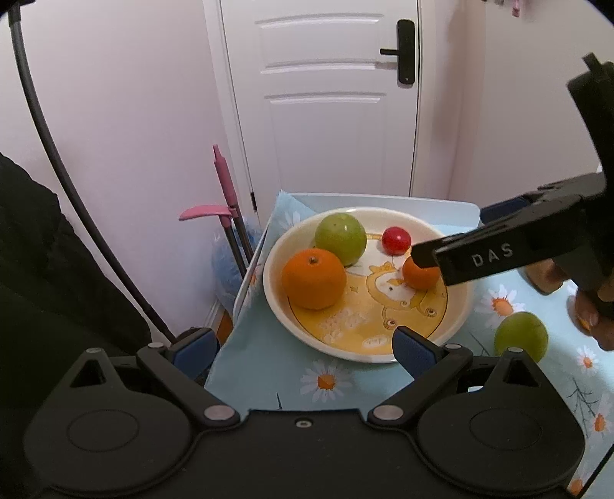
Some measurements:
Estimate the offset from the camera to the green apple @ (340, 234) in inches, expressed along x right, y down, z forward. 1.4, -1.2, 10.8
